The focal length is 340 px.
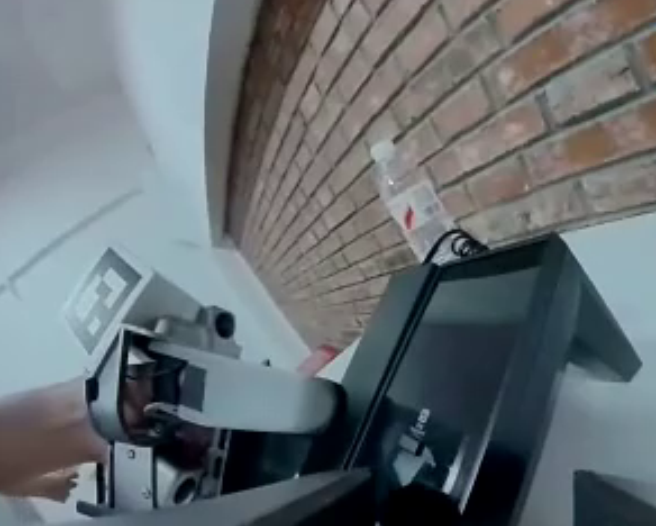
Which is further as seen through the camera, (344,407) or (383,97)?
(383,97)

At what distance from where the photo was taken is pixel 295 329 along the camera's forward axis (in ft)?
8.88

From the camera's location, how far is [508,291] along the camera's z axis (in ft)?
0.35

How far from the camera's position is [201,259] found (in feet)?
9.20

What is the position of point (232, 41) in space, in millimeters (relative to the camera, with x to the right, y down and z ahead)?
(-254, -515, 792)

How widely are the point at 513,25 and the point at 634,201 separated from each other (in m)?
0.25

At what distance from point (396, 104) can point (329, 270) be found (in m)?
0.81

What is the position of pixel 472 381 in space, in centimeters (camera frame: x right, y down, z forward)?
(4.3, 3.7, 9.4)

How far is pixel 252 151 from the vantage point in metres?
1.31

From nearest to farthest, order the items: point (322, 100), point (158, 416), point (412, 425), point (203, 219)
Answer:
1. point (412, 425)
2. point (158, 416)
3. point (322, 100)
4. point (203, 219)

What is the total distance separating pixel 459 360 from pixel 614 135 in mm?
356

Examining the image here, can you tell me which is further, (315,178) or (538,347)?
(315,178)

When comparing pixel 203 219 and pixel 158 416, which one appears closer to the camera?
pixel 158 416

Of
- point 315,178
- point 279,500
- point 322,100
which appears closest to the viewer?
point 279,500

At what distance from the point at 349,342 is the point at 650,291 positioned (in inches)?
60.41

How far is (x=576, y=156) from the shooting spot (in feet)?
1.06

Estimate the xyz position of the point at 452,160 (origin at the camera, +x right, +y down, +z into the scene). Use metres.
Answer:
(0.188, -0.168, 0.511)

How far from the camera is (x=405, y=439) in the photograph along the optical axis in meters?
0.10

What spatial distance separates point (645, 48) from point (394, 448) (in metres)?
0.40

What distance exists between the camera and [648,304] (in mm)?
159

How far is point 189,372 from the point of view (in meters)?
0.17

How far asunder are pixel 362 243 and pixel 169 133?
4.402 feet

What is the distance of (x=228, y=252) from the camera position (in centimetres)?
281.9
